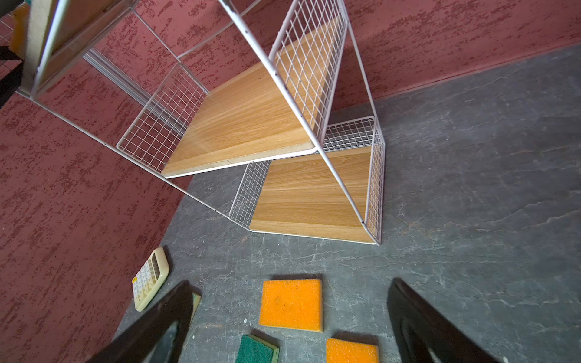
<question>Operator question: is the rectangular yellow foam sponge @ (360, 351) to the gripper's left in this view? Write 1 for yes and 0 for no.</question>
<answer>0</answer>
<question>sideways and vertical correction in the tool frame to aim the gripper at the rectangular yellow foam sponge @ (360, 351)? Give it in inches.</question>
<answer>3.9 in right, 9.0 in down</answer>
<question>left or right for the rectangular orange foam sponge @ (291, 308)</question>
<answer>right</answer>
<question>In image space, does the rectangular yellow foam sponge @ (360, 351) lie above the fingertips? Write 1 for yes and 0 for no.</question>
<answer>0</answer>
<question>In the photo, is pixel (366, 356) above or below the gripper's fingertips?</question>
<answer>below</answer>
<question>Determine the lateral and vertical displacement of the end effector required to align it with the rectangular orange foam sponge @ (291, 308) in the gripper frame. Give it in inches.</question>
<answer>0.4 in right, 10.0 in down</answer>
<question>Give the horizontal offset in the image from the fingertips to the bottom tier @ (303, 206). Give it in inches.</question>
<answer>1.6 in right</answer>
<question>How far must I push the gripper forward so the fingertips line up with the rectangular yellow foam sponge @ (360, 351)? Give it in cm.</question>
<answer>approx. 8.1 cm</answer>
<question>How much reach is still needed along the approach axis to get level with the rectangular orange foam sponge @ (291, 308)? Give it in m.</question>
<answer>approx. 0.152 m</answer>
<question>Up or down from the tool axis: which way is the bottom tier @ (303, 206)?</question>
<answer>down</answer>
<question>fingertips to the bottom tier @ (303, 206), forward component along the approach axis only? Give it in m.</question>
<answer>approx. 0.307 m</answer>
